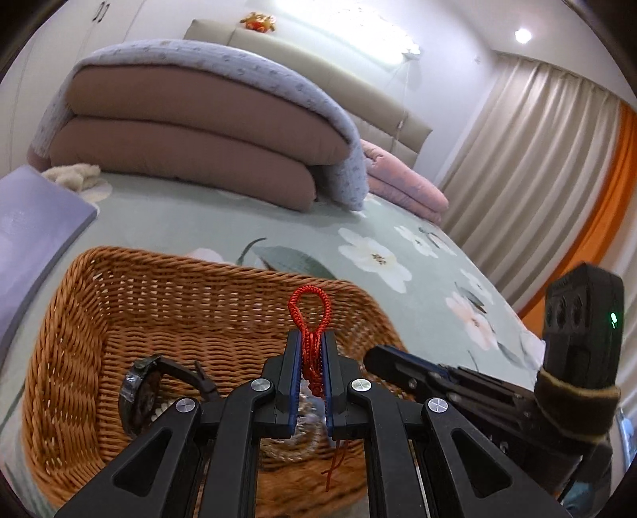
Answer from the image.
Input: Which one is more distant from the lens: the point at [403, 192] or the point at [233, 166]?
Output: The point at [403, 192].
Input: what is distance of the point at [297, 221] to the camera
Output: 0.486 m.
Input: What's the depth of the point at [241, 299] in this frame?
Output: 0.206 m.
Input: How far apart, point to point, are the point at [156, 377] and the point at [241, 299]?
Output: 0.103 m.
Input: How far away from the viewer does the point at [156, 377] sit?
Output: 0.116 m.
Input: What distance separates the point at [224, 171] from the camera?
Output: 0.410 m.
